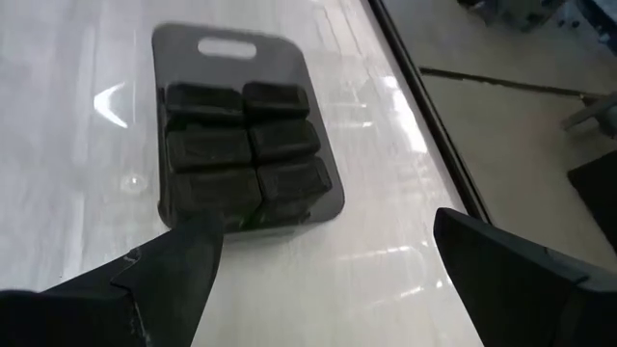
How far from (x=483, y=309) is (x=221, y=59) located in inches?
11.89

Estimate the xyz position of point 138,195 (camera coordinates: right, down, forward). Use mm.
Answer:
(-149, 20, 277)

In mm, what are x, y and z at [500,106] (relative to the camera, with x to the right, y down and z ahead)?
(1319, -453, 2109)

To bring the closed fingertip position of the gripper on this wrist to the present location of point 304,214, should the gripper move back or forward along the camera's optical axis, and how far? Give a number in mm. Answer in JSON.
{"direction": "forward", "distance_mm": 137}

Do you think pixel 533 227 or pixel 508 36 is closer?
pixel 533 227

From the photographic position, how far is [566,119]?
2363mm

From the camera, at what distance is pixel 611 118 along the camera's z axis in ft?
7.25

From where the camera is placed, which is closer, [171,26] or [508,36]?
[171,26]

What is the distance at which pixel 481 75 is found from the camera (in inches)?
87.59

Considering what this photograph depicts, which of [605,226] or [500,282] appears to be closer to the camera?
[500,282]

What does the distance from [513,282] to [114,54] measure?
393mm

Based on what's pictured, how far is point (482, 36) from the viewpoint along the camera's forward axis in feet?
8.30

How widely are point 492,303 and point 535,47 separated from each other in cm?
358.8

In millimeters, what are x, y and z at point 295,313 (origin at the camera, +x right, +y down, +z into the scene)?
(-10, 126, 280)

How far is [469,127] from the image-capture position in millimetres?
1862

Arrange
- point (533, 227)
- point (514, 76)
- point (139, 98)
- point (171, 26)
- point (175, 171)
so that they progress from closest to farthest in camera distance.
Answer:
point (175, 171) → point (171, 26) → point (139, 98) → point (533, 227) → point (514, 76)

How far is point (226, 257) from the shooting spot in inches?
11.01

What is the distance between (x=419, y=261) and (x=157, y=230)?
27.6cm

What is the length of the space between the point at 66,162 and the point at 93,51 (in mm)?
133

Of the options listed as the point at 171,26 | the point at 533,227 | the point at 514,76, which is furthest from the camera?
the point at 514,76

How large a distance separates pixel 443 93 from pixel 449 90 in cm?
7.2

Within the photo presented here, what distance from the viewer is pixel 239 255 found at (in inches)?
11.20

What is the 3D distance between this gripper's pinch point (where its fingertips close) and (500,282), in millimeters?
50

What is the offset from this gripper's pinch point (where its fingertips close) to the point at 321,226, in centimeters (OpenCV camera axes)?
(0.5, 3.8, 22.0)

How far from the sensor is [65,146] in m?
0.27

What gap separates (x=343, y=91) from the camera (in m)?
0.44

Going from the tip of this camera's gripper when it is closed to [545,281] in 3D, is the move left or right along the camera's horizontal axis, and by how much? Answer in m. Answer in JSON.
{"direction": "right", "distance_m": 0.039}
